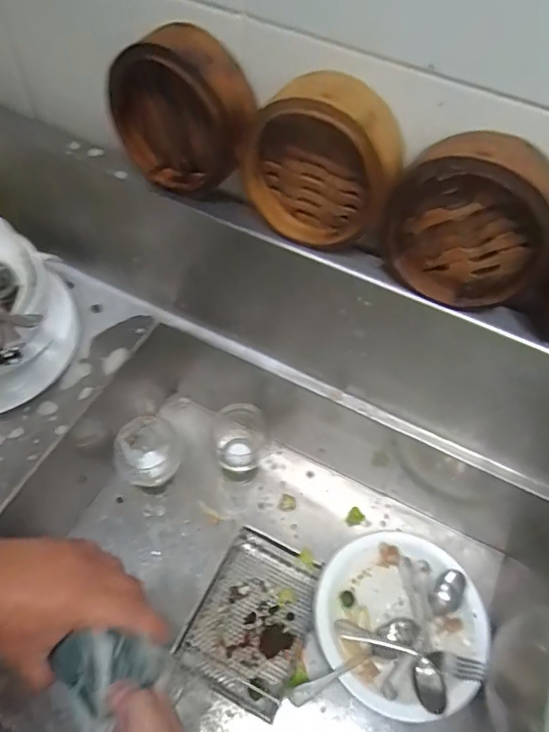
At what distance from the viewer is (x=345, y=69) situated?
1.463 feet

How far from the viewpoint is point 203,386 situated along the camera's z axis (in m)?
0.914

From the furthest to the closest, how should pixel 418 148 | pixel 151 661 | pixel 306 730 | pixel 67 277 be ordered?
pixel 67 277, pixel 306 730, pixel 418 148, pixel 151 661

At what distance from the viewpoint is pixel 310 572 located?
810 mm

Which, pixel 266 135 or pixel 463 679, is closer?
pixel 266 135

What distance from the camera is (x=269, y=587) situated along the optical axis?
79.4 cm

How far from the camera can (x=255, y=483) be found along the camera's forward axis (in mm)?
830

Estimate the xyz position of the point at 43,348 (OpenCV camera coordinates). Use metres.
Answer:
(-0.294, -0.022, 0.646)

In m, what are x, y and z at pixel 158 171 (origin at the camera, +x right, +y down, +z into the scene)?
(-0.129, -0.215, 0.563)

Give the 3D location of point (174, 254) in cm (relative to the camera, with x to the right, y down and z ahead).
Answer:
(-15.7, -17.6, 80.0)

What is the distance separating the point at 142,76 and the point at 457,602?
763mm

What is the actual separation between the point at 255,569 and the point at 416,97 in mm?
684

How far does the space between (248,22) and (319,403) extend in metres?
0.574

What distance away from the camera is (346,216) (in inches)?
20.43

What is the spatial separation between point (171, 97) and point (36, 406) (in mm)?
404

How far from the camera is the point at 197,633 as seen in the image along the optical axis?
0.758 m

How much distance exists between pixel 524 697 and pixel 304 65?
73.4cm

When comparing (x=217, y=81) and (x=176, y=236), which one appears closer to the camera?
(x=217, y=81)

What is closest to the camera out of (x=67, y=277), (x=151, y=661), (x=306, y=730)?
(x=151, y=661)

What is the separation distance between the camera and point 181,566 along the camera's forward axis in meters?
0.752

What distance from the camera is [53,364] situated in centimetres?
65.2

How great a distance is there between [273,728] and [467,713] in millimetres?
248

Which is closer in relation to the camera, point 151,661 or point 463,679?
point 151,661
